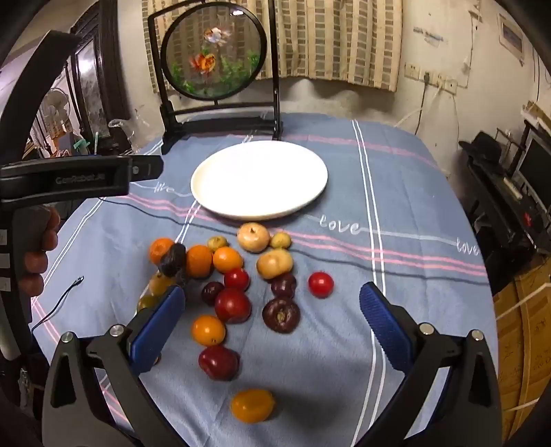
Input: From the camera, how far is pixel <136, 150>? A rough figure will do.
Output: approx. 1060 millimeters
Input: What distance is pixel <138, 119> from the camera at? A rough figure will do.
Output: approx. 1048 millimeters
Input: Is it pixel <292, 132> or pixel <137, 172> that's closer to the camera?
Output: pixel <137, 172>
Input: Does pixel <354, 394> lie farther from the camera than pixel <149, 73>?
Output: no
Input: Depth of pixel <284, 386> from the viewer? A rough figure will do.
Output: approx. 173 millimeters
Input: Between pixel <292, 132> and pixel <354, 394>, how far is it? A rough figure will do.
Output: approx. 595 millimeters
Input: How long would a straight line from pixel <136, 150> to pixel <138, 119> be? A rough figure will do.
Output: approx. 225 millimeters
